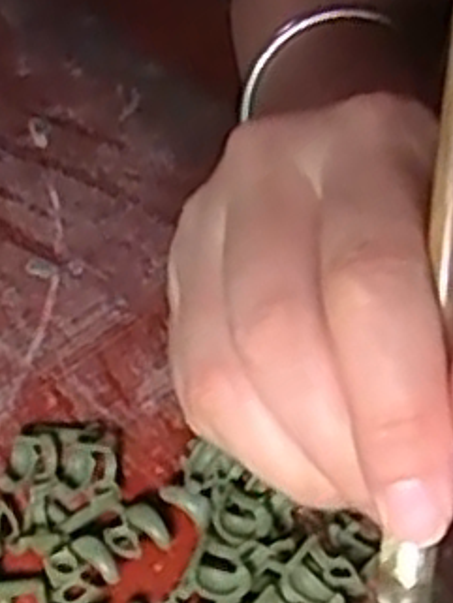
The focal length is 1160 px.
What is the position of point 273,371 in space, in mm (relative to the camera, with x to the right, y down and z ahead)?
(9, 13, 217)

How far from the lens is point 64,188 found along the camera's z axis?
41.2cm

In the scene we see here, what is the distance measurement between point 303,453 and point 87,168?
217mm

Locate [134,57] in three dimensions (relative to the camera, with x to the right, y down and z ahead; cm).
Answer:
(-3.6, -9.4, 45.4)

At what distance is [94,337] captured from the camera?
374mm

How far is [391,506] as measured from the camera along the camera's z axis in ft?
0.69

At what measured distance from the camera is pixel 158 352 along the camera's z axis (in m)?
0.37

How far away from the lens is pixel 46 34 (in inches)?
18.09

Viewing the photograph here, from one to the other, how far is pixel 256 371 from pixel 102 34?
276 millimetres

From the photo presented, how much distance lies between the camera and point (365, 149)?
0.744 ft

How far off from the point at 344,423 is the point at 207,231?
0.176ft

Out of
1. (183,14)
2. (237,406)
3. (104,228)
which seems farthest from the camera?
(183,14)

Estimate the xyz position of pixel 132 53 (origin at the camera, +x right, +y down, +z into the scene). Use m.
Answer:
(-0.037, -0.096, 0.456)

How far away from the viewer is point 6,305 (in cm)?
38.0

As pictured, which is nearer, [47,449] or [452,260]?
[452,260]

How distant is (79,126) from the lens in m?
0.43

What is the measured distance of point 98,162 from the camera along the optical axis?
420 mm

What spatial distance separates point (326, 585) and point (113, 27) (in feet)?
0.83

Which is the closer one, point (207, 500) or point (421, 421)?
point (421, 421)

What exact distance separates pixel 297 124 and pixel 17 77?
0.23 meters

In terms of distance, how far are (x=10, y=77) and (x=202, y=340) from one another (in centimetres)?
24.3

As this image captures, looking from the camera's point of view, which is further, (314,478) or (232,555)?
(232,555)

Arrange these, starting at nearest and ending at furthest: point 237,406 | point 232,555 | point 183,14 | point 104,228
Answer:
point 237,406 → point 232,555 → point 104,228 → point 183,14
